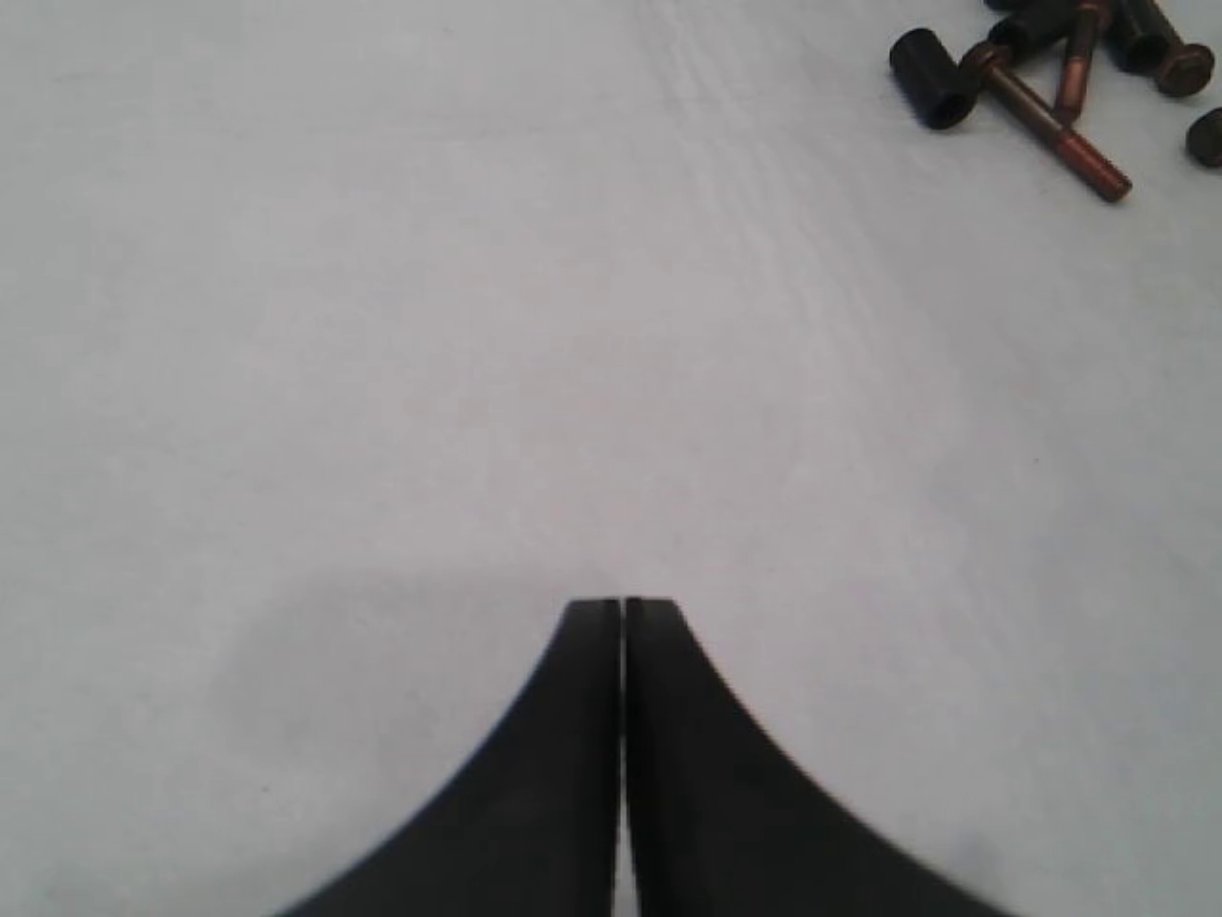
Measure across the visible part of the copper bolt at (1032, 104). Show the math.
True size ~ 7.3 cm
Opposite edges: (972, 48), (1126, 191)
Size in pixels = sqrt((1126 - 972)**2 + (191 - 48)**2) = 210 px
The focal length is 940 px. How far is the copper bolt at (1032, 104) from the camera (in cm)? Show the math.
Distance from the camera = focal length * true size / size in pixels = 940 * 7.3 / 210 = 32.7 cm
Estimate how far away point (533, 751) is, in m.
0.08
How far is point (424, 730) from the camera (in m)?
0.20
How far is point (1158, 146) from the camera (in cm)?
34.5
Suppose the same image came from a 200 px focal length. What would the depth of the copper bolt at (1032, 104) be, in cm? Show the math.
Distance from the camera = focal length * true size / size in pixels = 200 * 7.3 / 210 = 7.0 cm
